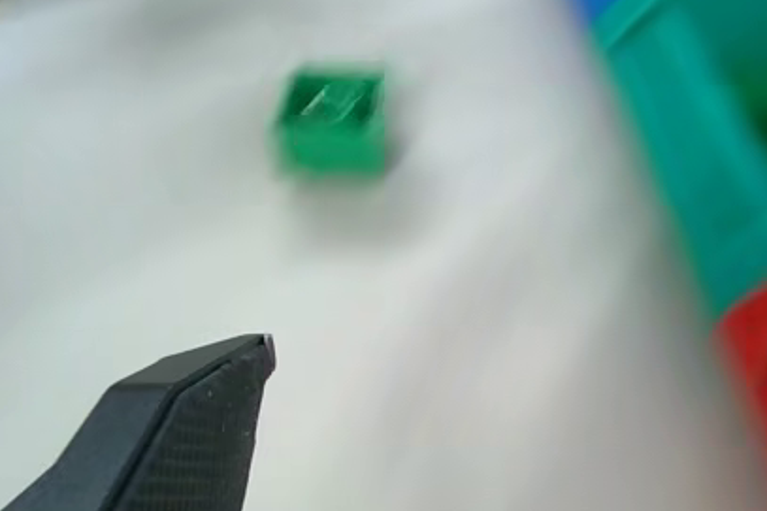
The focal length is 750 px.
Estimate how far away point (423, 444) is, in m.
0.19
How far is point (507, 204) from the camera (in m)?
0.24
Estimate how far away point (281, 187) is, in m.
0.25
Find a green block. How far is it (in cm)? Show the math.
Position in the image: (330, 115)
Edges: (276, 122), (383, 122)
Span in pixels = 383 - 276 = 107 px
Physical span ~ 3.3 cm
Distance from the camera = focal length * physical span / span in pixels = 750 * 3.3 / 107 = 23.1 cm
